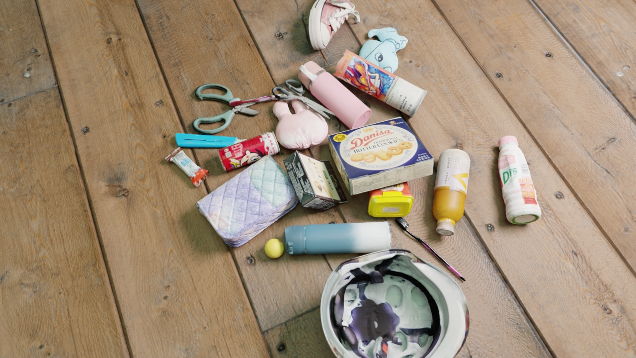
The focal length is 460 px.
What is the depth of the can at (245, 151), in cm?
102.9
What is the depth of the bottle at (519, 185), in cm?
99.7
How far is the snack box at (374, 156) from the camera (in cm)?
98.9
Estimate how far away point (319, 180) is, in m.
0.953
